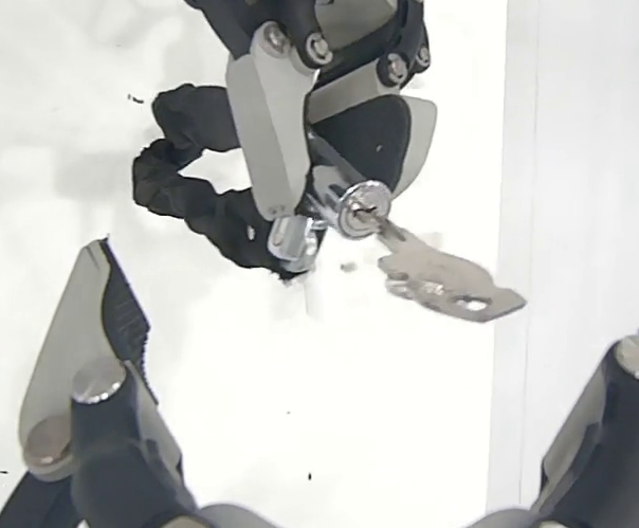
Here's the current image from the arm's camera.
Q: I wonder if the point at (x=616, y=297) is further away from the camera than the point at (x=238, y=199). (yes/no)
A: Yes.
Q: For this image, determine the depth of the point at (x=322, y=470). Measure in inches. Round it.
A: It's 21 inches away.
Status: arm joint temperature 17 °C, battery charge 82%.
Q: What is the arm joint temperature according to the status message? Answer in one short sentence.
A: The arm joint temperature is 17 °C.
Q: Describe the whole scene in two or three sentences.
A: A robotic gripper at the top of the view holds a shiny metal lock with a key sticking out of it, and a black fabric-covered loop is beside it. Parts of another gripper, in grey and black, reach in from the bottom corners. The surface behind them is white with a few small dark specks.
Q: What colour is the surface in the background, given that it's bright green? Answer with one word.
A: White
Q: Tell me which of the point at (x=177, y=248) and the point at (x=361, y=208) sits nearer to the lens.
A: That's the point at (x=361, y=208).
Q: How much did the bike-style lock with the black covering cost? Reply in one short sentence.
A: The photo can't tell me what the lock cost.
